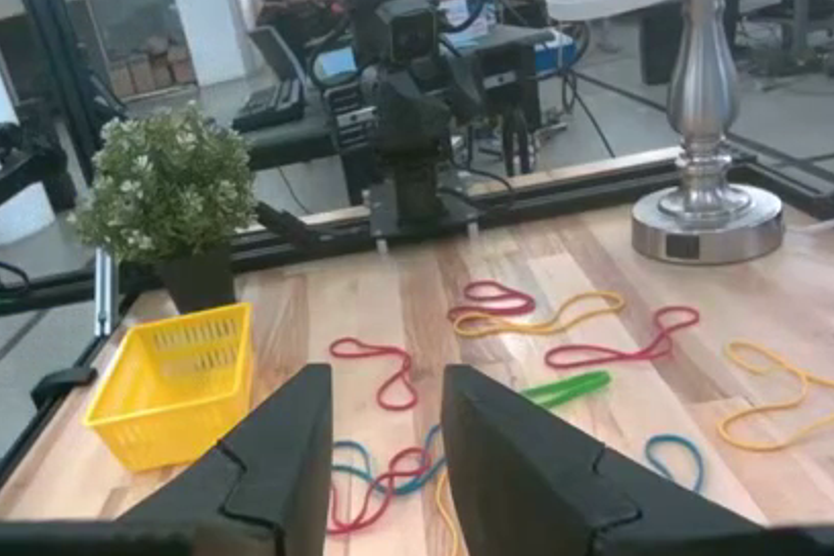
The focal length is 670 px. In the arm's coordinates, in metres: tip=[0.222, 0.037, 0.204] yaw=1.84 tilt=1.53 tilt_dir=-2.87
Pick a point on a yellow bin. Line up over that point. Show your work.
Yellow bin: pixel (193, 411)
Where the gripper would land: below the picture
Error right in the picture ≈ -0.134 m
Error up in the picture ≈ 0.287 m
Picture right, in the arm's axes = (cos(yaw), sin(yaw)) = (cos(1.84), sin(1.84)) = (-0.266, 0.964)
Picture up, in the arm's axes = (-sin(yaw), cos(yaw)) = (-0.964, -0.266)
Move = error right × picture right + error up × picture up = -0.134 × (-0.266, 0.964) + 0.287 × (-0.964, -0.266) = (-0.241, -0.206) m
New position = tip + move = (0.222, 0.037) + (-0.241, -0.206) = (-0.019, -0.169) m
Length of the move = √((-0.241)² + (-0.206)²) = 0.317 m
Lined up already (within 0.02 m)? 0.317 ≥ 0.02, so no
